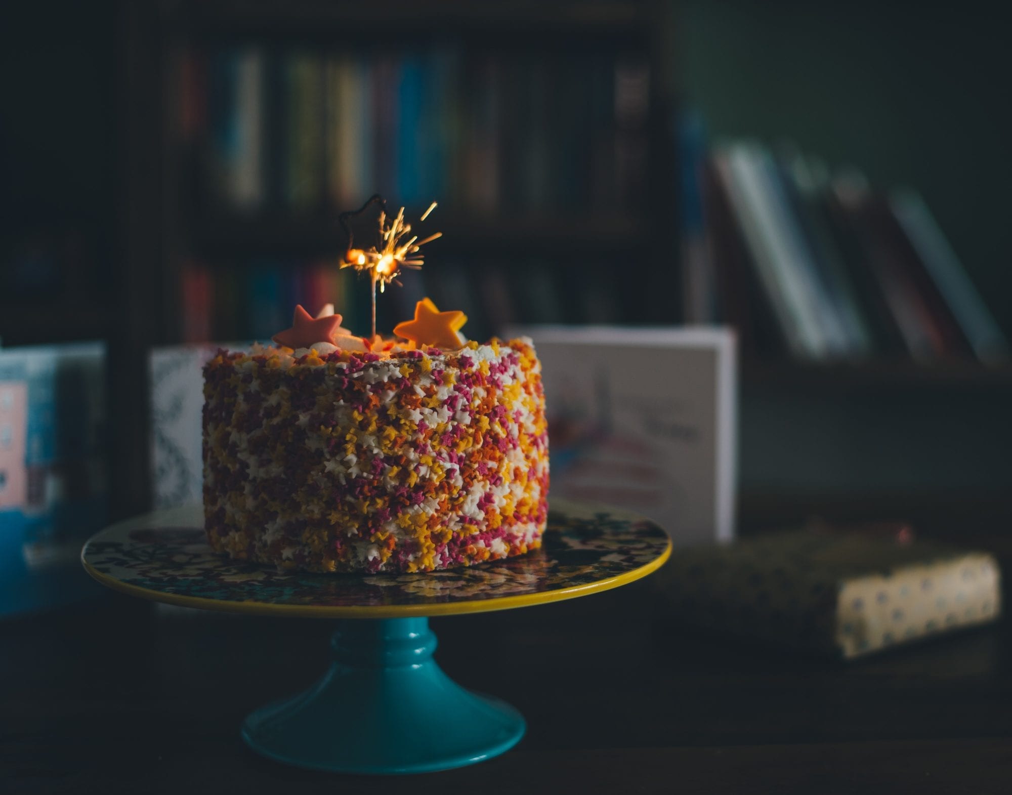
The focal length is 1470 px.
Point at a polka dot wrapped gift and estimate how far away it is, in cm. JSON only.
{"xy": [831, 589], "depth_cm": 77.5}
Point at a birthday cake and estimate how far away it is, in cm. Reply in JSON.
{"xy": [376, 449], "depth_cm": 65.4}
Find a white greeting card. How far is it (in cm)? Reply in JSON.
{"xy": [644, 423], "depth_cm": 98.3}
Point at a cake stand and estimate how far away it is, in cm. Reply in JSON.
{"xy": [380, 633], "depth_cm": 68.2}
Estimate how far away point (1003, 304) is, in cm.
140.8
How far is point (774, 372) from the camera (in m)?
1.211
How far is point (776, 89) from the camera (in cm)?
139.9
